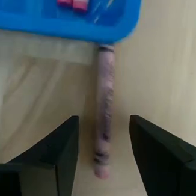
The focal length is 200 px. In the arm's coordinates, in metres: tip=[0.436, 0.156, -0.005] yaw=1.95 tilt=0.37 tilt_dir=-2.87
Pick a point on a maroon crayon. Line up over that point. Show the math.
Maroon crayon: pixel (104, 88)
Where the gripper would land: (107, 122)
Offset right in the picture ≈ -0.001 m
Offset up in the picture ≈ 0.019 m
Picture right, in the arm's axes = (cos(yaw), sin(yaw)) = (cos(1.95), sin(1.95)) = (-0.370, 0.929)
Picture up, in the arm's axes = (-sin(yaw), cos(yaw)) = (-0.929, -0.370)
Move = offset right · picture right + offset up · picture up = -0.001 · (-0.370, 0.929) + 0.019 · (-0.929, -0.370) = (-0.017, -0.008) m
New position = tip + move = (0.436, 0.156) + (-0.017, -0.008) = (0.419, 0.148) m
Distance to move = √((-0.017)² + (-0.008)²) = 0.019 m
Lined up already (within 0.02 m)? 0.019 < 0.02, so yes
